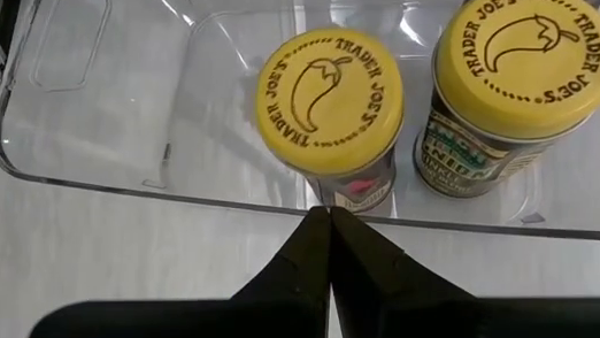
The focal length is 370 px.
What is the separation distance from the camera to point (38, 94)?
29.3 cm

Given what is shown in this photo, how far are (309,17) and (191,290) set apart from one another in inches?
7.61

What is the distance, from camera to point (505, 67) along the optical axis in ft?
0.341

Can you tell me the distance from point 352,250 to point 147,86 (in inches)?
9.46

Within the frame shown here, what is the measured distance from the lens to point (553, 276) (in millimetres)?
187

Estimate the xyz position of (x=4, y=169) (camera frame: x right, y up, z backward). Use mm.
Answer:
(-227, 0, -281)

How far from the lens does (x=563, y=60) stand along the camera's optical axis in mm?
101

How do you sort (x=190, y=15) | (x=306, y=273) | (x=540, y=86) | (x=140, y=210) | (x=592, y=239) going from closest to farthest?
(x=306, y=273) → (x=540, y=86) → (x=592, y=239) → (x=140, y=210) → (x=190, y=15)

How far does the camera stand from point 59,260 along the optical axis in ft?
0.819

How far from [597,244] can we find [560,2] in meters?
0.138

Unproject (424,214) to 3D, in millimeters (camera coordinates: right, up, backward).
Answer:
(68, -25, -207)

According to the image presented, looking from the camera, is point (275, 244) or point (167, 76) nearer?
point (275, 244)

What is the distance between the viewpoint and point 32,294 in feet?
0.811

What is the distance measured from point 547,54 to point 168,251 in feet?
0.711

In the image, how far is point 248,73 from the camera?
254 millimetres

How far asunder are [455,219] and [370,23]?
135mm

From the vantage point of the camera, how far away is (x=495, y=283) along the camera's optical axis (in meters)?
0.192

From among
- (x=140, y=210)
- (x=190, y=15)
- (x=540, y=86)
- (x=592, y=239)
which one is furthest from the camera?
(x=190, y=15)

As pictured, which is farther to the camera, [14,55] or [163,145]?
[14,55]

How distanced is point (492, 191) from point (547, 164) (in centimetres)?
3.2

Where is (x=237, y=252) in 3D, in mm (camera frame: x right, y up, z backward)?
(-37, -50, -224)

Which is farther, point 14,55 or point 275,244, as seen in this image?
point 14,55

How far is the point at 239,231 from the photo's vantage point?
22.7cm
